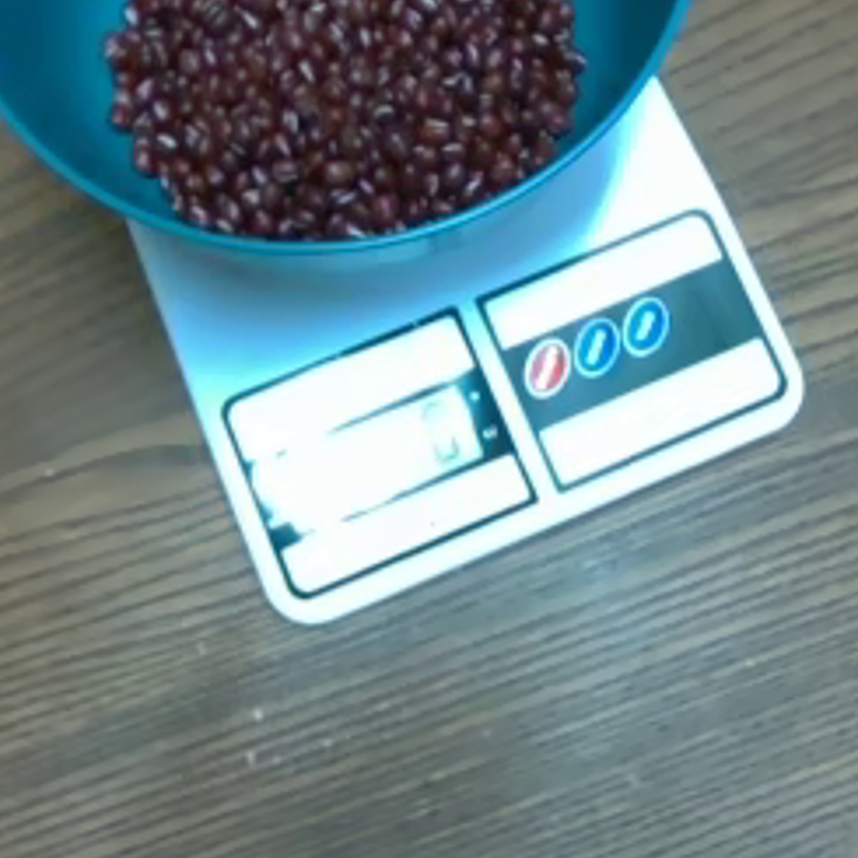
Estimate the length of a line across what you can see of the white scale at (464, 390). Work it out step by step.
True size ≈ 15.1 cm
Edge pixels: (208, 433), (737, 240)
Apparent size = √((737 - 208)² + (433 - 240)²) = 563 px
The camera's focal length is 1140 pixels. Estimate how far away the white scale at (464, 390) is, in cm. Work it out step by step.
Depth = focal length × true size / apparent size = 1140 × 15.1 / 563 = 30.6 cm
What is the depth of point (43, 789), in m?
0.294
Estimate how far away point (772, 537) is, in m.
0.305
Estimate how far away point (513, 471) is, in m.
0.297
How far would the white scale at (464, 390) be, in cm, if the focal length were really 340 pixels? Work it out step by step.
Depth = focal length × true size / apparent size = 340 × 15.1 / 563 = 9.1 cm
